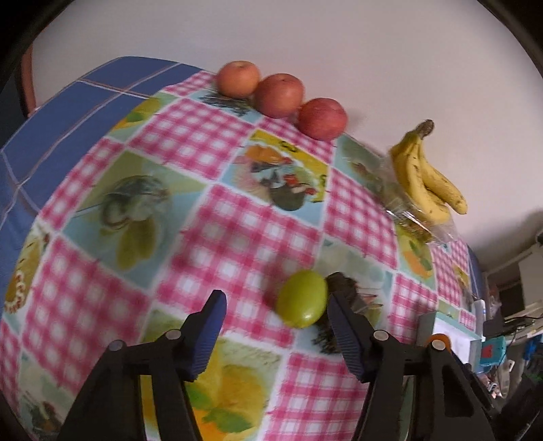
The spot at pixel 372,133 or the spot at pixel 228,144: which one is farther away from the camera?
spot at pixel 372,133
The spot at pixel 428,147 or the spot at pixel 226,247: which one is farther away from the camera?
spot at pixel 428,147
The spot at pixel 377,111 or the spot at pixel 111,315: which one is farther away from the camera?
spot at pixel 377,111
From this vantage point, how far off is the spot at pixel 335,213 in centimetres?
23.8
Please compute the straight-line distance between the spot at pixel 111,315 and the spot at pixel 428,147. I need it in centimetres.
53.1
